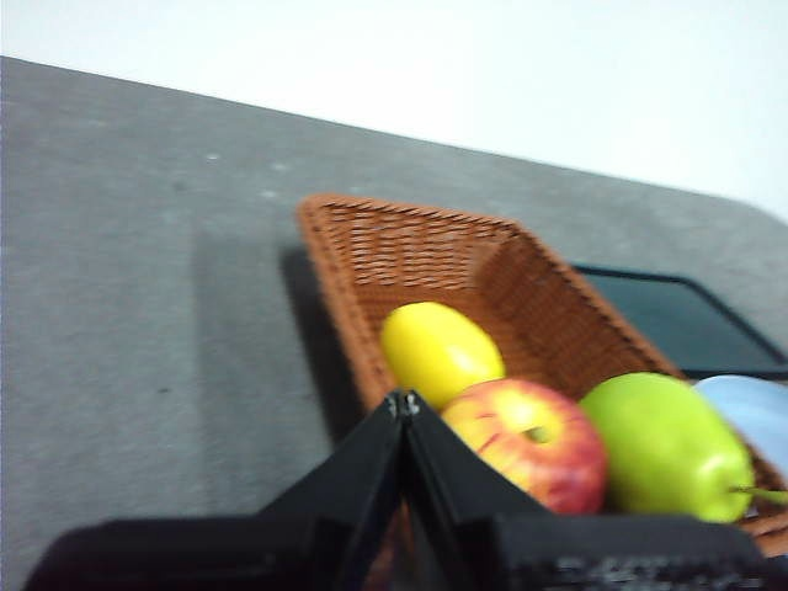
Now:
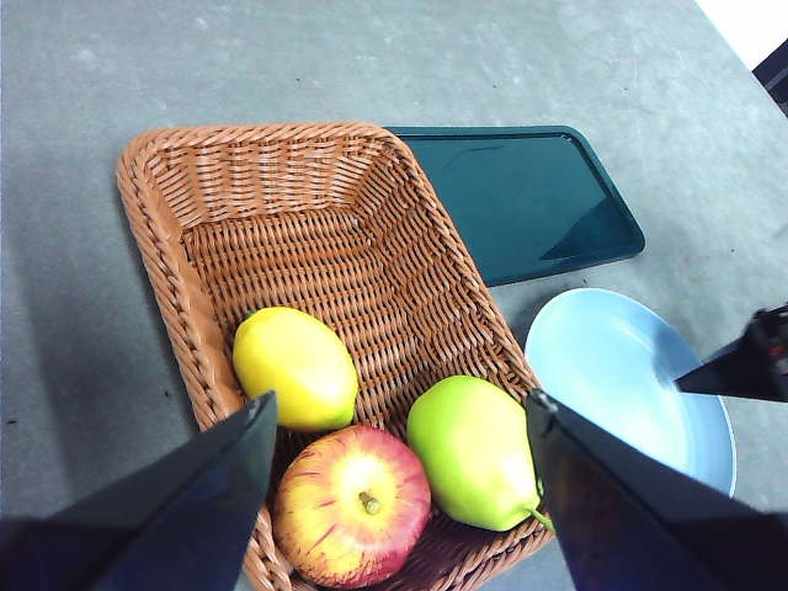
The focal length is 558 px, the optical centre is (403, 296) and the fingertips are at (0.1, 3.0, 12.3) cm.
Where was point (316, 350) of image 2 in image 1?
[464, 335]
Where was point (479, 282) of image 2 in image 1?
[625, 322]
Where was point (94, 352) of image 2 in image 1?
[246, 355]
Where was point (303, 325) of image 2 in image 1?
[451, 315]
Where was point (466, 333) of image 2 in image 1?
[618, 368]
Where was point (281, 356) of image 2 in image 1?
[431, 331]
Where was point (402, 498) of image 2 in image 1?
[572, 435]
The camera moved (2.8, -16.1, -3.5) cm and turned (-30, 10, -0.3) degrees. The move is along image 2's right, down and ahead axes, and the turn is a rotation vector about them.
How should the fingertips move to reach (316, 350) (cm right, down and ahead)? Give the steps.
Same point in image 1: (464, 335)
Lens distortion: small
Corrected for the turn = (464, 335) rotated by (30, -10, 0.3) degrees = (366, 24)
Parallax in y = 24 - 350 = -326 px
Pixels from centre = 24 - 296 = -272 px
Depth = (focal length × move down - pixels from centre × move ahead) / parallax = (558 × (-16.1) - (-272) × (-3.5)) / (-326) = (-8983.8 - 952) / (-326) = -9935.8 / (-326) = 30.5 cm
Right of the camera = (x - centre x) × depth / focal length = (316 - 403) × 30.5 / 558 = -4.8 cm
Down from the camera = (y - centre y) × depth / focal length = (350 - 296) × 30.5 / 558 = 3.0 cm
From the fingertips = (right, down, depth) - fingertips = (-4.8, 3.0, 30.5) - (0.1, 3.0, 12.3) = (-4.9, 0.0, 18.2) cm
Between the fingers? no
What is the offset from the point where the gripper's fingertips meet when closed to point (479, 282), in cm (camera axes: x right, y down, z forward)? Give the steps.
Same point in image 1: (625, 322)
Lens distortion: small
Corrected for the turn = (625, 322) rotated by (30, -10, 0.3) degrees = (536, 15)
Parallax in y = 15 - 282 = -267 px
Pixels from centre = 15 - 296 = -281 px
Depth = (focal length × move down - pixels from centre × move ahead) / parallax = (558 × (-16.1) - (-281) × (-3.5)) / (-267) = (-8983.8 - 983.5) / (-267) = -9967.3 / (-267) = 37.3 cm
Right of the camera = (x - centre x) × depth / focal length = (479 - 403) × 37.3 / 558 = 5.1 cm
Down from the camera = (y - centre y) × depth / focal length = (282 - 296) × 37.3 / 558 = -0.9 cm
From the fingertips = (right, down, depth) - fingertips = (5.1, -0.9, 37.3) - (0.1, 3.0, 12.3) = (5.0, -3.9, 25.0) cm
Between the fingers? no
